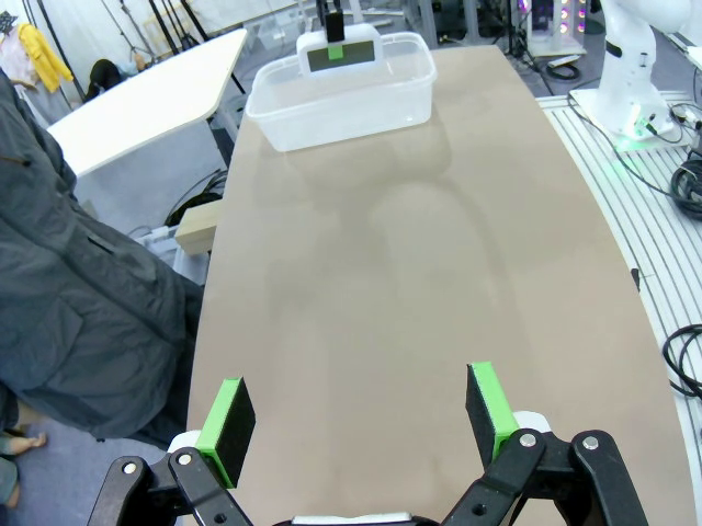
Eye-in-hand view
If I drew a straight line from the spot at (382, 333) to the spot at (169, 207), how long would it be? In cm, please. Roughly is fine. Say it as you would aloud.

Two hundred fifteen centimetres

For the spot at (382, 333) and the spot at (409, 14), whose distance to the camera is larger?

The spot at (409, 14)

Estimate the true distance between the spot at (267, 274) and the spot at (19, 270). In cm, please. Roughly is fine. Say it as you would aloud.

Thirty-five centimetres

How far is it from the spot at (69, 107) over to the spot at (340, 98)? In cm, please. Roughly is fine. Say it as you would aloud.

Three hundred ninety-five centimetres

